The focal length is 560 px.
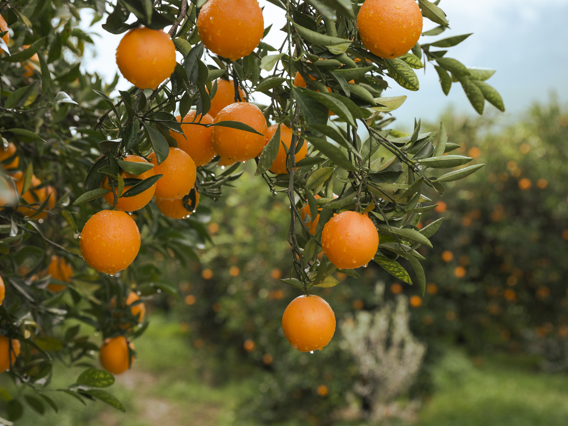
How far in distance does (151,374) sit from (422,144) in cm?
744

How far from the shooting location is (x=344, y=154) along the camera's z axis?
761 mm

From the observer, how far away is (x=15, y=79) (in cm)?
154

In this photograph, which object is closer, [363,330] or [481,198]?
[363,330]

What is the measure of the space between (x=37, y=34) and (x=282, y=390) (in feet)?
16.9

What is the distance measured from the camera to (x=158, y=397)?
685 centimetres

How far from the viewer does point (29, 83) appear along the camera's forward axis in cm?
144

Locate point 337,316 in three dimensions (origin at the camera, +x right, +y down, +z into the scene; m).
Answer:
(0.54, 1.06, 5.82)

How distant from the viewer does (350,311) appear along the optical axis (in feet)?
21.1

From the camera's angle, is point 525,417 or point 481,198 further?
point 481,198

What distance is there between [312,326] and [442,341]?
690 centimetres

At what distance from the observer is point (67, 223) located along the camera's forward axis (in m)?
1.57

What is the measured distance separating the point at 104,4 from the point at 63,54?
0.24 meters

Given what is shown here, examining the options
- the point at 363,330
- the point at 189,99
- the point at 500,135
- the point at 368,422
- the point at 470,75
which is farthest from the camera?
the point at 500,135

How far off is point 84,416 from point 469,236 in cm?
483

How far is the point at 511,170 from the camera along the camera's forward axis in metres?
7.14

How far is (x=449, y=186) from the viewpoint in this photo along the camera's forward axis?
7.15 m

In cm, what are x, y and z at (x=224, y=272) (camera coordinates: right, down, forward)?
(-74, 74, 688)

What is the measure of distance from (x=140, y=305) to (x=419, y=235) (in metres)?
1.09

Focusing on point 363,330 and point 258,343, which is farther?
point 258,343

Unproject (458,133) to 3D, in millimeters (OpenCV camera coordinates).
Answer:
(2433, -1115, 8007)

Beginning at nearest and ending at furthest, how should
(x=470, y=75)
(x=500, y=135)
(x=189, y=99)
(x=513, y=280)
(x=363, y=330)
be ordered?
(x=189, y=99), (x=470, y=75), (x=363, y=330), (x=513, y=280), (x=500, y=135)

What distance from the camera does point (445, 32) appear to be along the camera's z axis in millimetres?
1169
